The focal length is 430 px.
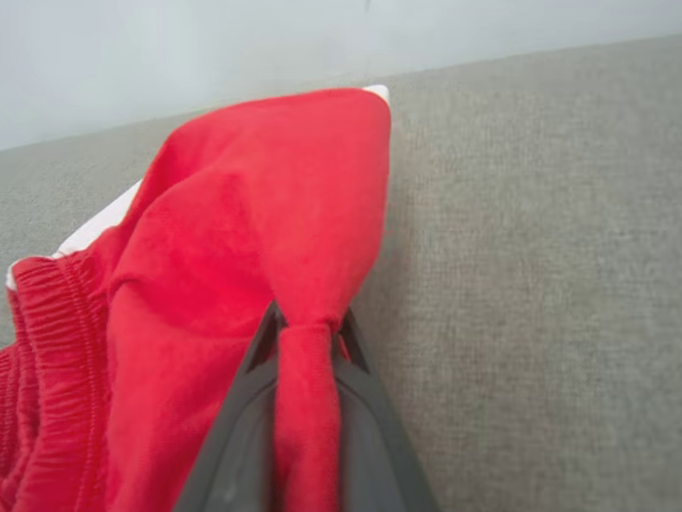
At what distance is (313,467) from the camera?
0.213 ft

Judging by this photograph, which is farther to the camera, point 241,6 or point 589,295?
point 241,6

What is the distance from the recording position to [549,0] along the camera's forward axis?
0.351 meters

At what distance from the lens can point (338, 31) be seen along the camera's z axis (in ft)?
1.302

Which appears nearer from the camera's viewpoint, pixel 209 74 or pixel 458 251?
pixel 458 251

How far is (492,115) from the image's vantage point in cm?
21.8

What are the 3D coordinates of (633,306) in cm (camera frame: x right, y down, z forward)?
(9.2, 1.6, 13.6)

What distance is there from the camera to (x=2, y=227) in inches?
10.45

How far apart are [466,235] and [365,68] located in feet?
1.016

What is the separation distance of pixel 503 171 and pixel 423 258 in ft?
0.191

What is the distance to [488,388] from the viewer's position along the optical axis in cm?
13.0

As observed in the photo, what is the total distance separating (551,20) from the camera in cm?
36.2

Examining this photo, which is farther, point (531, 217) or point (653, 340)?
point (531, 217)

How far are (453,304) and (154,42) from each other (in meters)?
0.436

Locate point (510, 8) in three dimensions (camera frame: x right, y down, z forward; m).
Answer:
(0.143, -0.209, 0.361)

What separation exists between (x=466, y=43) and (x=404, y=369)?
351 mm

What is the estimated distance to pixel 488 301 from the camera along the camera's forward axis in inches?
5.84

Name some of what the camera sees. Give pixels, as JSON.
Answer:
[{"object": "red garment", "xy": [235, 238]}]
